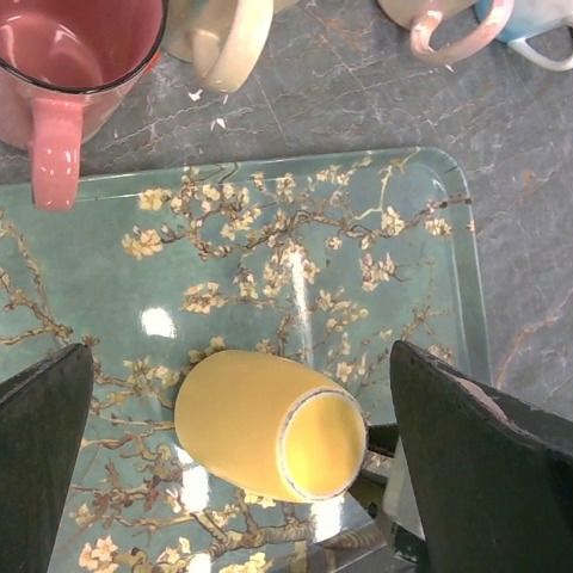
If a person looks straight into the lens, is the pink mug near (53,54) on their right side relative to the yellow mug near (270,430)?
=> yes
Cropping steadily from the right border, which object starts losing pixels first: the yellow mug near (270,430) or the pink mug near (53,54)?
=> the yellow mug
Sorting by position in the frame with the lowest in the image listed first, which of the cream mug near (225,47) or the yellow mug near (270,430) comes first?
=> the yellow mug
